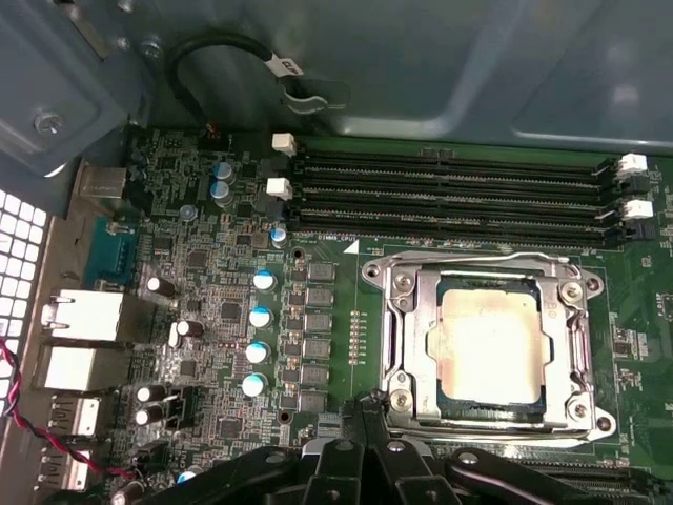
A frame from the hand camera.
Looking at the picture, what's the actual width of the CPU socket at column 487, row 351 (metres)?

Roughly 0.083 metres.

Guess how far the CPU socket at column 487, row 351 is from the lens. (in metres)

The depth is 0.164 metres.

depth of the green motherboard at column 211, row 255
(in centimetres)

About 18.1 centimetres.

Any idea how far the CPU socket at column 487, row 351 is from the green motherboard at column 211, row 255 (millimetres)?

~121 millimetres

